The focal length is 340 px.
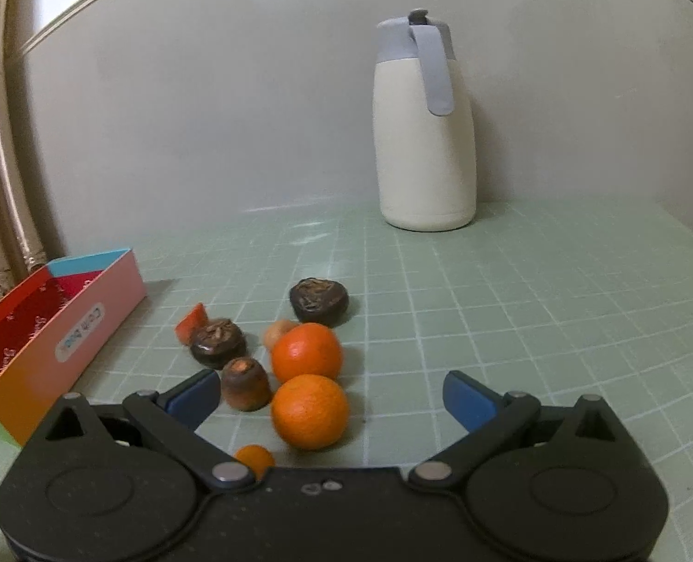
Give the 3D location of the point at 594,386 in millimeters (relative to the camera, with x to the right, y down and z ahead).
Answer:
(158, 65, 168)

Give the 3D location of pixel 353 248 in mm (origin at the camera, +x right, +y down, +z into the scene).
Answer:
(8, -38, 399)

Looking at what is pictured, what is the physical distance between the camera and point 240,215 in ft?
1.848

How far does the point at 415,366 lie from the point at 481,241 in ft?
0.734

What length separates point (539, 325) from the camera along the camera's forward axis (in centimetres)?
23.2

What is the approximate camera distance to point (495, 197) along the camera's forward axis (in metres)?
0.514

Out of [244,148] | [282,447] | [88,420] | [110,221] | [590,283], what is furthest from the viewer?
[110,221]

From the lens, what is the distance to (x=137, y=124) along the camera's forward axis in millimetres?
493

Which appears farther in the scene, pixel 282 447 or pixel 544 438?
pixel 282 447

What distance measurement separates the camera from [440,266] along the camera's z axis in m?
0.336

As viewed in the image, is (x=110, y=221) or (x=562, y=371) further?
(x=110, y=221)

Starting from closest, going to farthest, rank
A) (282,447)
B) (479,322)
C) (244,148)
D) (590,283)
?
(282,447)
(479,322)
(590,283)
(244,148)

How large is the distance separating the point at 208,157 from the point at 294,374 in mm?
472

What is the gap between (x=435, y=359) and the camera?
21.8cm

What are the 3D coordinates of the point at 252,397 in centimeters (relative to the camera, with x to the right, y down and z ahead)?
(-5.5, 6.9, 18.8)

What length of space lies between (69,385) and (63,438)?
8.70 inches

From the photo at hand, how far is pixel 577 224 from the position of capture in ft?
1.310

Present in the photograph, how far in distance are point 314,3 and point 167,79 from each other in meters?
0.276

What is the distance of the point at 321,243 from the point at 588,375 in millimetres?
327

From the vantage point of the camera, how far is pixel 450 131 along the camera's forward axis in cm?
35.1

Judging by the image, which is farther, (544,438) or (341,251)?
(341,251)

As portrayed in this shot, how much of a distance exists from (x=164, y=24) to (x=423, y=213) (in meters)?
0.543

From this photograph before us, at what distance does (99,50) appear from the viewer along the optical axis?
41.8 centimetres
